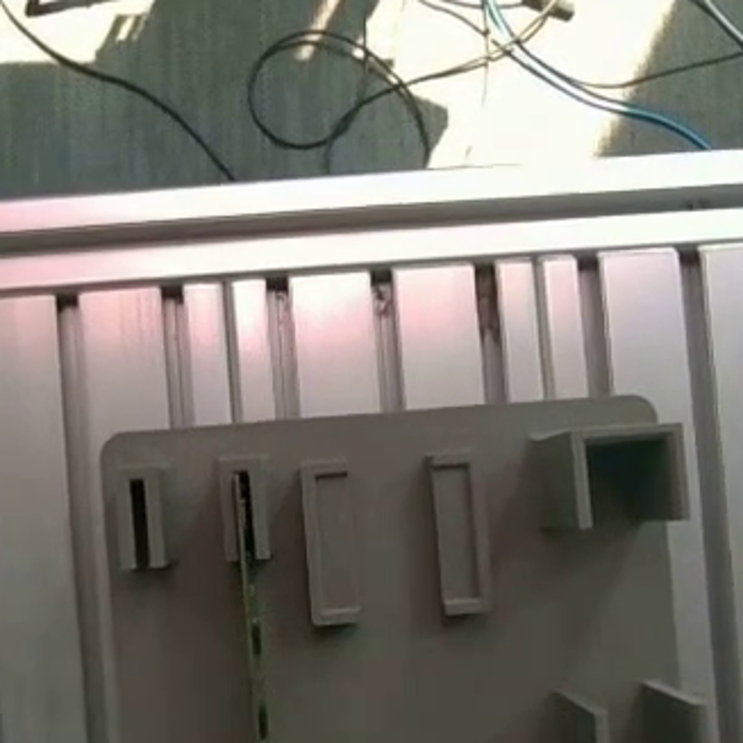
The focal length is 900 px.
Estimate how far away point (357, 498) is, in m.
0.327
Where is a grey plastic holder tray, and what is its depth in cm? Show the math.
Pixel: (462, 578)
Opposite edges: (112, 730), (680, 686)
Apparent size = √((680 − 112)² + (730 − 686)²) = 570 px
Physical size ≈ 20.9 cm
Depth = focal length × physical size ÷ apparent size = 900 × 20.9 ÷ 570 = 33.0 cm
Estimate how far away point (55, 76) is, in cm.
118.4
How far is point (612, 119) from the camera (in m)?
1.200
